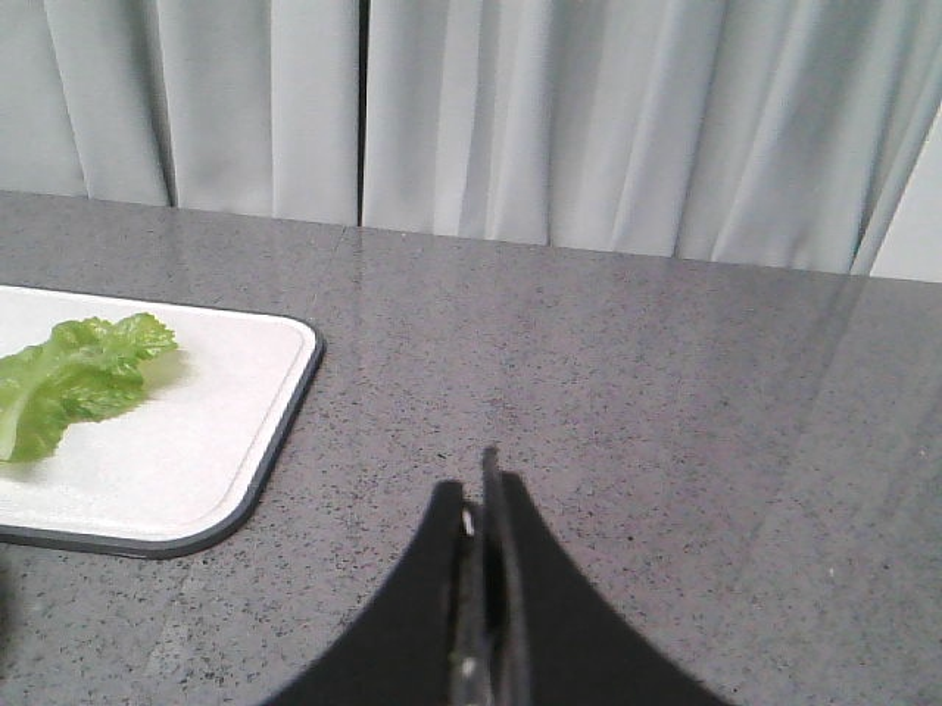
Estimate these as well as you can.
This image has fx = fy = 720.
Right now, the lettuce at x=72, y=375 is 17.0 in from the gripper tips.
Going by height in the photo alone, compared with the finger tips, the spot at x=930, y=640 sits lower.
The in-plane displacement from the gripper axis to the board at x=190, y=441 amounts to 6.8 in left and 5.7 in down.
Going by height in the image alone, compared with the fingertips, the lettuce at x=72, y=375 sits higher.
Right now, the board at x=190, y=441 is 14.7 in from the gripper tips.
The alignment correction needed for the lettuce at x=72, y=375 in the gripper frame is 10.1 in left and 4.6 in down.
